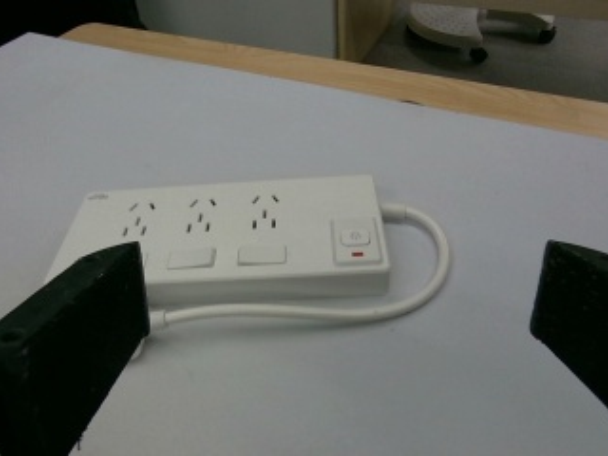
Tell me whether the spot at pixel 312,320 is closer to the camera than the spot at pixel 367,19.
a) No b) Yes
b) Yes

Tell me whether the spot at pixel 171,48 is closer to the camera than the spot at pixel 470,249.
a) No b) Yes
a) No

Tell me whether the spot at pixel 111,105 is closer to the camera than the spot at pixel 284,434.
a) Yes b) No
b) No

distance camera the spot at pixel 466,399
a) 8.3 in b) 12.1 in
a) 8.3 in

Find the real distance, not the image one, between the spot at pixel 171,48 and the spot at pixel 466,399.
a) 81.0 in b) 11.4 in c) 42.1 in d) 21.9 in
d) 21.9 in

